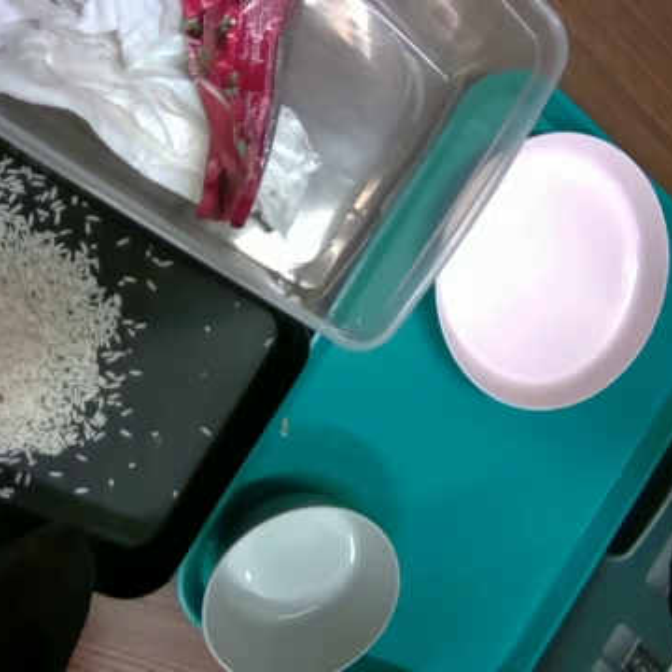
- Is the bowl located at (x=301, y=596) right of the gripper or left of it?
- Left
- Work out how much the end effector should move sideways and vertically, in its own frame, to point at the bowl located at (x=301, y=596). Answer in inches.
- Left: 2.3 in; down: 10.5 in
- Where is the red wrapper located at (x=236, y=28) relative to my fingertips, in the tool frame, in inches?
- Left: 2.8 in; up: 3.1 in; forward: 9.8 in
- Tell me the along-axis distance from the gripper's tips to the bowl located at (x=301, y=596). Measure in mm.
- Around 221 mm
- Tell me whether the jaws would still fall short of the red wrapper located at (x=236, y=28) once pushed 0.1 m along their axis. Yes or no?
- Yes
